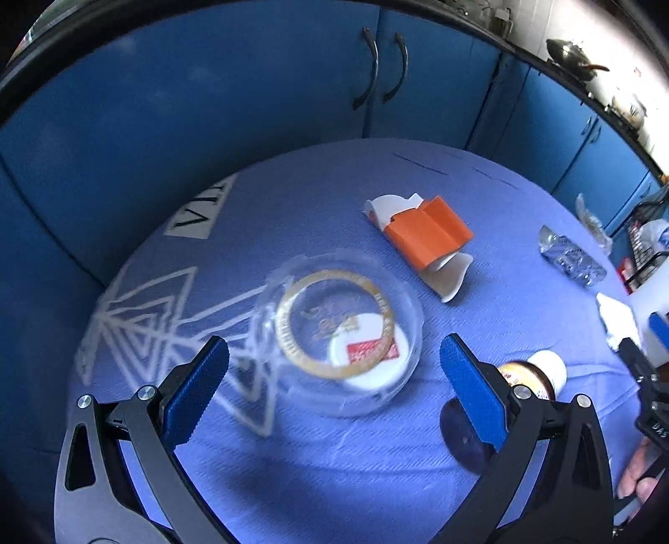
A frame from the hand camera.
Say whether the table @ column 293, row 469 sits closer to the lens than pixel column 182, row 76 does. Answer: yep
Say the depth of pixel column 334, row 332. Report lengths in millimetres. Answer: 123 mm
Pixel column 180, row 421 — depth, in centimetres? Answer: 6.2 cm
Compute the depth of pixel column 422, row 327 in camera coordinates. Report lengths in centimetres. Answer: 13.9 cm
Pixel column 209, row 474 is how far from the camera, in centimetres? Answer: 8.7 cm
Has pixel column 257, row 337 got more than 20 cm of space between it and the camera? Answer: nope
